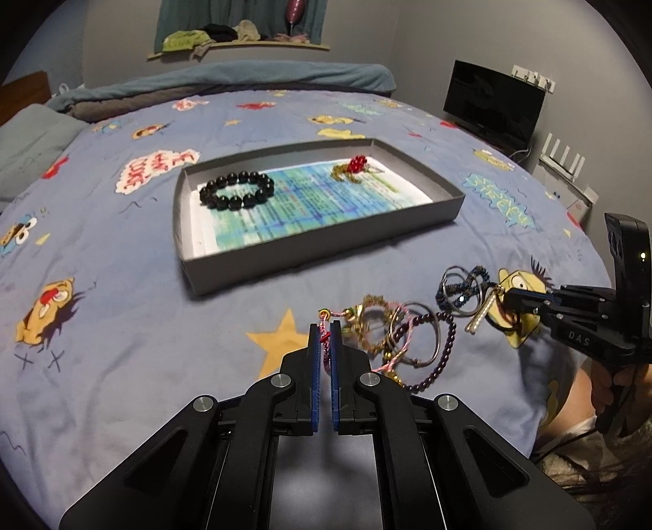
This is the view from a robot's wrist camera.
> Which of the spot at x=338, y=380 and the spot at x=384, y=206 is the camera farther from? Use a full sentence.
Of the pair the spot at x=338, y=380 and the spot at x=384, y=206, the one farther out is the spot at x=384, y=206.
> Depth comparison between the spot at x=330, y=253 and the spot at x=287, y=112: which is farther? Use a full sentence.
Of the spot at x=330, y=253 and the spot at x=287, y=112, the one sitting further away is the spot at x=287, y=112.
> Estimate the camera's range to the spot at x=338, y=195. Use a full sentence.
As far as I can tell, the spot at x=338, y=195 is 28.8 centimetres from the camera.
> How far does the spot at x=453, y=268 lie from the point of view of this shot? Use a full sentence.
The spot at x=453, y=268 has a depth from the camera of 21.7 centimetres.
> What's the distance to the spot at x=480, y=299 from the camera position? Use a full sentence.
Along the camera's viewing axis, the spot at x=480, y=299 is 20.1 centimetres out.
